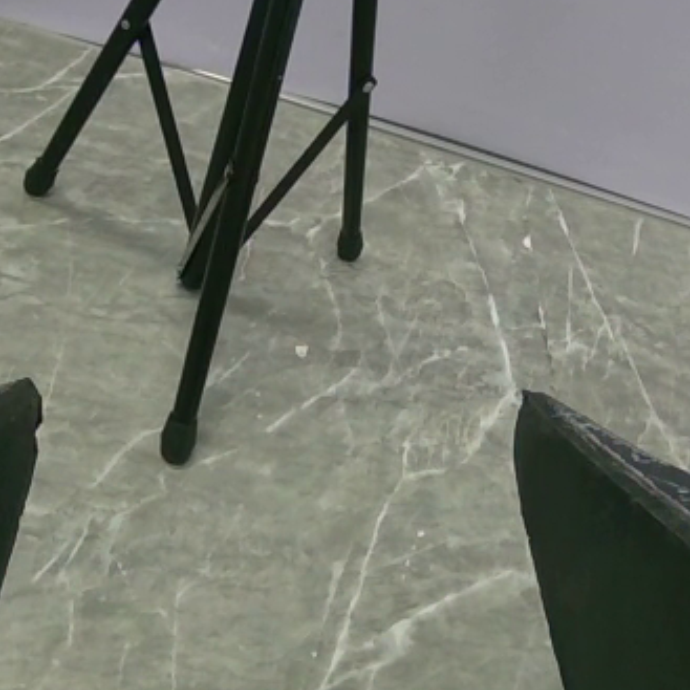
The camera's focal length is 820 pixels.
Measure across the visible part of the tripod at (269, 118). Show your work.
True size ≈ 17.5 cm
Edges: (115, 27), (364, 174)
Apparent size = sqrt((364 - 115)^2 + (174 - 27)^2) = 289 px
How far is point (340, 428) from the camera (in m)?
0.486
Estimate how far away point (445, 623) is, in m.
0.419
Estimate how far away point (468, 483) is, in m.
0.485
